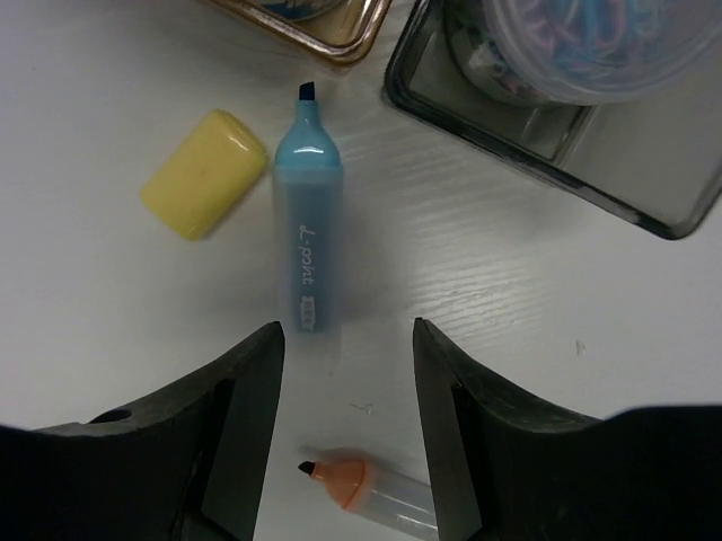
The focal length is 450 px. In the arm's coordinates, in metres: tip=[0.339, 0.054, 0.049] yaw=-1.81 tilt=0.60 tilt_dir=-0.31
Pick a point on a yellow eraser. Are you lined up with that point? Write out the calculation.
Yellow eraser: at (204, 173)
Spot straight below the gripper: (347, 306)
Offset right in the image ~ -0.043 m
Offset up in the image ~ 0.052 m
Image right, in the arm's axes = (cos(yaw), sin(yaw)) = (cos(-1.81), sin(-1.81)) = (-0.237, -0.972)
Image up, in the arm's axes = (-sin(yaw), cos(yaw)) = (0.972, -0.237)
Move = offset right * image right + offset up * image up = -0.043 * (-0.237, -0.972) + 0.052 * (0.972, -0.237) = (0.061, 0.029) m
Target = tip + move = (0.339, 0.054) + (0.061, 0.029) = (0.400, 0.083) m
Distance to move = sqrt(0.061**2 + 0.029**2) = 0.068 m
Lined up (within 0.02 m)? 0.068 >= 0.02, so no
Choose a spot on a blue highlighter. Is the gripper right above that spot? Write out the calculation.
Blue highlighter: at (308, 227)
Spot straight below the gripper: (347, 306)
Offset right in the image ~ -0.012 m
Offset up in the image ~ 0.033 m
Image right, in the arm's axes = (cos(yaw), sin(yaw)) = (cos(-1.81), sin(-1.81)) = (-0.237, -0.972)
Image up, in the arm's axes = (-sin(yaw), cos(yaw)) = (0.972, -0.237)
Move = offset right * image right + offset up * image up = -0.012 * (-0.237, -0.972) + 0.033 * (0.972, -0.237) = (0.035, 0.004) m
Target = tip + move = (0.339, 0.054) + (0.035, 0.004) = (0.374, 0.058) m
Distance to move = sqrt(0.035**2 + 0.004**2) = 0.035 m
Lined up (within 0.02 m)? 0.035 >= 0.02, so no
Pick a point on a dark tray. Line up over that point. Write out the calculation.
Dark tray: at (610, 157)
Spot straight below the gripper: (347, 306)
Offset right in the image ~ 0.097 m
Offset up in the image ~ 0.054 m
Image right, in the arm's axes = (cos(yaw), sin(yaw)) = (cos(-1.81), sin(-1.81)) = (-0.237, -0.972)
Image up, in the arm's axes = (-sin(yaw), cos(yaw)) = (0.972, -0.237)
Move = offset right * image right + offset up * image up = 0.097 * (-0.237, -0.972) + 0.054 * (0.972, -0.237) = (0.029, -0.107) m
Target = tip + move = (0.339, 0.054) + (0.029, -0.107) = (0.368, -0.053) m
Distance to move = sqrt(0.029**2 + (-0.107)**2) = 0.111 m
Lined up before the move (within 0.02 m)? 0.111 >= 0.02, so no
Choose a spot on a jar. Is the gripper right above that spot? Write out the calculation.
Jar: at (586, 45)
Spot straight below the gripper: (347, 306)
Offset right in the image ~ 0.052 m
Offset up in the image ~ 0.079 m
Image right, in the arm's axes = (cos(yaw), sin(yaw)) = (cos(-1.81), sin(-1.81)) = (-0.237, -0.972)
Image up, in the arm's axes = (-sin(yaw), cos(yaw)) = (0.972, -0.237)
Move = offset right * image right + offset up * image up = 0.052 * (-0.237, -0.972) + 0.079 * (0.972, -0.237) = (0.064, -0.069) m
Target = tip + move = (0.339, 0.054) + (0.064, -0.069) = (0.403, -0.015) m
Distance to move = sqrt(0.064**2 + (-0.069)**2) = 0.094 m
Lined up (within 0.02 m)? 0.094 >= 0.02, so no
